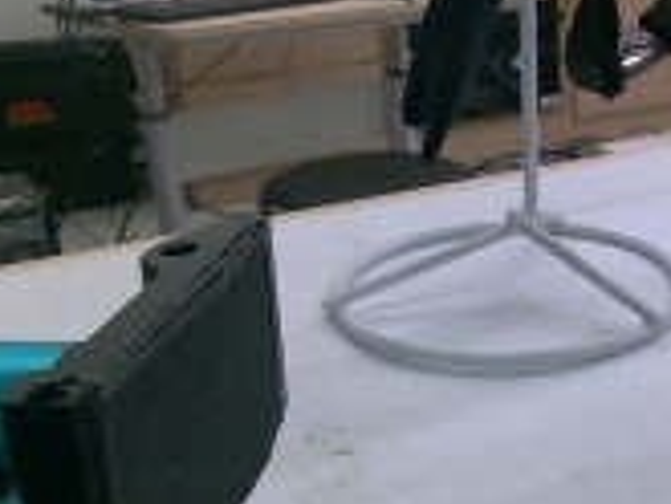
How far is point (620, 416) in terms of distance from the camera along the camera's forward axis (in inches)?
9.43

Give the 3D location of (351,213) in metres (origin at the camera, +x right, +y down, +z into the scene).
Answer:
(0.009, -0.019, 0.440)

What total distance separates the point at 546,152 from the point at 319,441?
275.9 cm

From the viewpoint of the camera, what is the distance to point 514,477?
0.221 metres

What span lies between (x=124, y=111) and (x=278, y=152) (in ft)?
2.786

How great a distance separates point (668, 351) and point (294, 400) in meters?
0.118

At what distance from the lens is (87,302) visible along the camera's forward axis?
1.213 ft

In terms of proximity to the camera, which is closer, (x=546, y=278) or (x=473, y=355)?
(x=473, y=355)

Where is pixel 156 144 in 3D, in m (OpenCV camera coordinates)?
(-0.332, -0.210, 1.808)

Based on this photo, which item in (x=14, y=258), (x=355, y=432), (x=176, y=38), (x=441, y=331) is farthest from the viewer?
(x=14, y=258)

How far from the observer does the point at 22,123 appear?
104.17 inches

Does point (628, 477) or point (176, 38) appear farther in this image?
point (176, 38)

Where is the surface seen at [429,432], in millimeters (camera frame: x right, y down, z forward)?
(26, 50, 247)

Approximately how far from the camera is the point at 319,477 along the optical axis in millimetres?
234

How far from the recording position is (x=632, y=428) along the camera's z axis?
23.3 centimetres

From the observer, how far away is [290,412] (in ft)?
0.876

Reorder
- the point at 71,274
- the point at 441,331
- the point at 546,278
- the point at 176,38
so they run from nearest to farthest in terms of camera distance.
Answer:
1. the point at 441,331
2. the point at 546,278
3. the point at 71,274
4. the point at 176,38

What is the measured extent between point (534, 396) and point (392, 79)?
1817 millimetres

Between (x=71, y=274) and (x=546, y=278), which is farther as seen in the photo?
(x=71, y=274)

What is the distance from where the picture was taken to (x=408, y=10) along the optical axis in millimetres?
1539

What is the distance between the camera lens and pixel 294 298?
348mm

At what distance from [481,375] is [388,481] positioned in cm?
5.8

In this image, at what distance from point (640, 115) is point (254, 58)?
1369 millimetres
